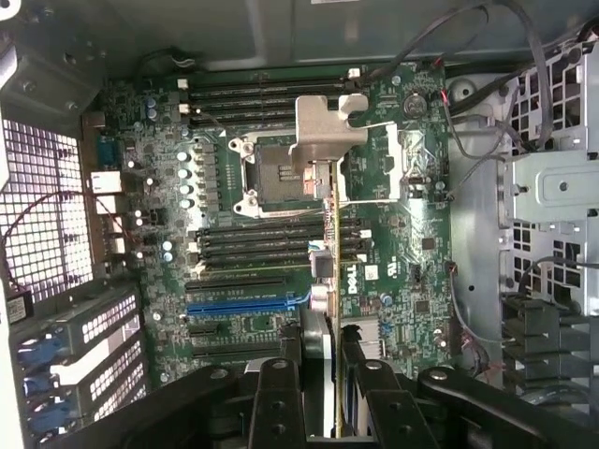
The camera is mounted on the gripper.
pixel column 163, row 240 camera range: 32.9 centimeters
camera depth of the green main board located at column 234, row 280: 33.1 centimeters
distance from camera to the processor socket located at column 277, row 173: 32.4 centimeters
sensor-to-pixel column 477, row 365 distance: 34.2 centimeters
